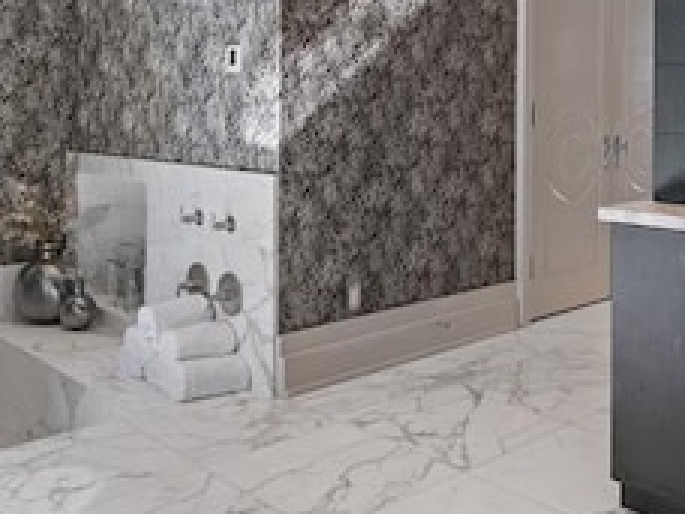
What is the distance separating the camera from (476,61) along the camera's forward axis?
4.23m

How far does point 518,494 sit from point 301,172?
59.5 inches

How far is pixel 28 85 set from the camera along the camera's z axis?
4902 mm

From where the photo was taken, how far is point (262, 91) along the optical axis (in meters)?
3.61

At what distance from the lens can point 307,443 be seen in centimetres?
329

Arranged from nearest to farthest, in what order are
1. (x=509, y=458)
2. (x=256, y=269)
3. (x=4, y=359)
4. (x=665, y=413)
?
(x=665, y=413) < (x=509, y=458) < (x=256, y=269) < (x=4, y=359)

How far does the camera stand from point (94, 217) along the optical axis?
16.5ft

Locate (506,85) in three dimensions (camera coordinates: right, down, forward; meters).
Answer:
(0.85, -0.90, 4.39)

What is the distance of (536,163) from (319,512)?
8.11 ft

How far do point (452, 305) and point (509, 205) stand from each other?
0.63 meters

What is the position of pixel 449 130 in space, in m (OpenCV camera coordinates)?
(0.52, -0.63, 4.16)

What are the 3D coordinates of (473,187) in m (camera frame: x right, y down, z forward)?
(0.66, -0.36, 4.32)

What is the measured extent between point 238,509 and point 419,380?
1.31m

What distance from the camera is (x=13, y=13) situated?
4.76m

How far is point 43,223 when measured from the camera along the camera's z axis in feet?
16.2

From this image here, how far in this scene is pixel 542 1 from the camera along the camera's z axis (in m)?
4.46

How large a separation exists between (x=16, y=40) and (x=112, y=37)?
1.96 ft

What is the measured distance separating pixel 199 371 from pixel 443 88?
5.57 ft

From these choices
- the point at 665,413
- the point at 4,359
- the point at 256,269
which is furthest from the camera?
the point at 4,359

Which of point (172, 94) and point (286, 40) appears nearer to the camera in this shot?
point (286, 40)

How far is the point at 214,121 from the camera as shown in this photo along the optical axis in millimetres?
3962

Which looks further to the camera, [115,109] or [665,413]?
[115,109]
